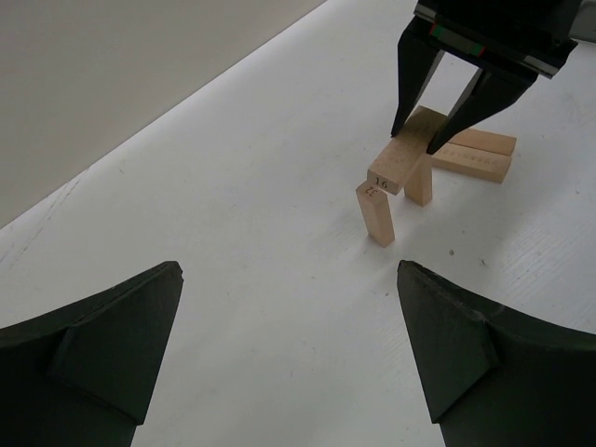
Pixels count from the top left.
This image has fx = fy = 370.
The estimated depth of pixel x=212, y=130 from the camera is 0.539 metres.
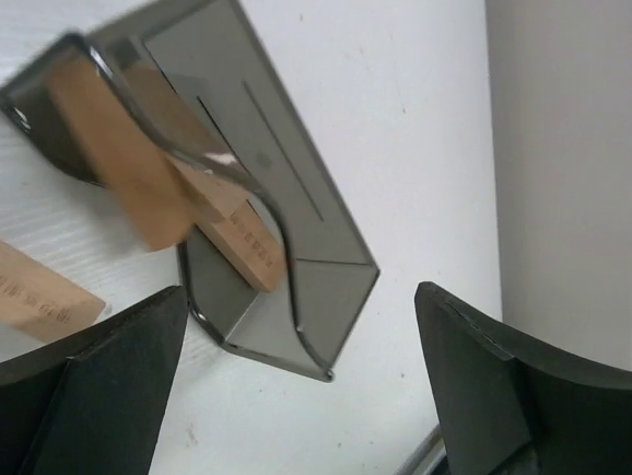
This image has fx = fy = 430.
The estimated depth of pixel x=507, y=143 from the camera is 0.524 metres.
